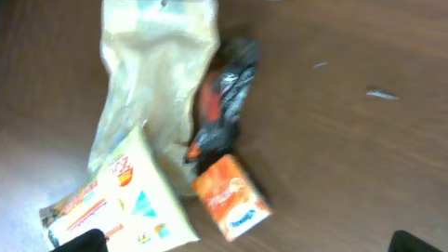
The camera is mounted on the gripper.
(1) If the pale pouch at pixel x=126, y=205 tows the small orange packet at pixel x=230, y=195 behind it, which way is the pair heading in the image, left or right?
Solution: left
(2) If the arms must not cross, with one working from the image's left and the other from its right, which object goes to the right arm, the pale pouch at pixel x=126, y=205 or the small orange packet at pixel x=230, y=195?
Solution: the small orange packet
